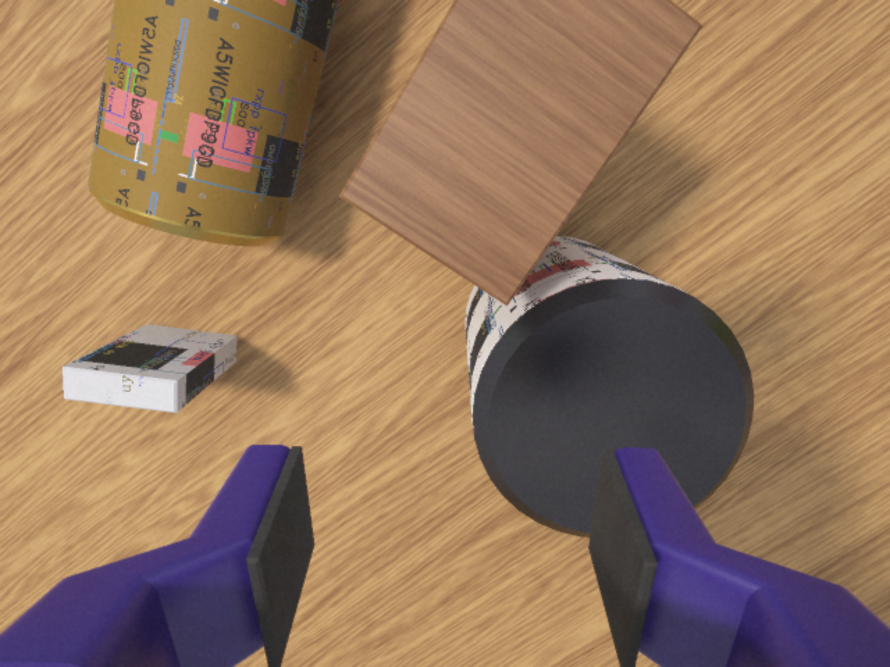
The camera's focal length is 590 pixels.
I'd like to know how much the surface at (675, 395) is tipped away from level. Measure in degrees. 0°
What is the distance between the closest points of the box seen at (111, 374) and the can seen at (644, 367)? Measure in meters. 0.101 m
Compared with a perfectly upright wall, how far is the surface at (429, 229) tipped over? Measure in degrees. 90°
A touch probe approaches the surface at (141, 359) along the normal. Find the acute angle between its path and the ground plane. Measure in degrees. 0°
